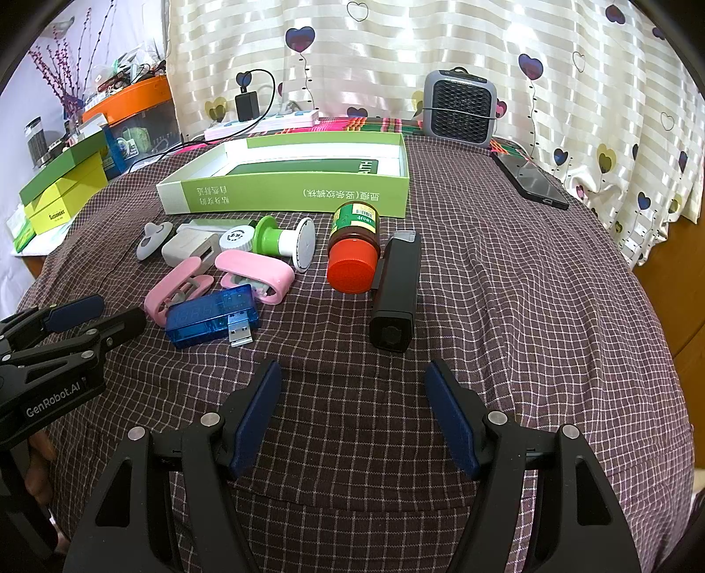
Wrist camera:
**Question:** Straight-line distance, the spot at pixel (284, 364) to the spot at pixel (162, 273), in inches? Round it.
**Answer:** The vector from the spot at pixel (284, 364) to the spot at pixel (162, 273) has a length of 5 in.

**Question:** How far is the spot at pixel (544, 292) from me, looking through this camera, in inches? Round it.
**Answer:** The distance from the camera to the spot at pixel (544, 292) is 6 in.

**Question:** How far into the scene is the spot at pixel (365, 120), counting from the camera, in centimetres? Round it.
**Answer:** The spot at pixel (365, 120) appears at a camera distance of 49 cm.

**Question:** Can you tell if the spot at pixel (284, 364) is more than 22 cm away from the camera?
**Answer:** no

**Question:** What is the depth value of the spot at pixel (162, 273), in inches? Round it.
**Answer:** The spot at pixel (162, 273) lies at roughly 7 in from the camera.

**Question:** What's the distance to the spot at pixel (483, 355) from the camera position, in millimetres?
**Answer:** Measured from the camera, the spot at pixel (483, 355) is 122 mm away.

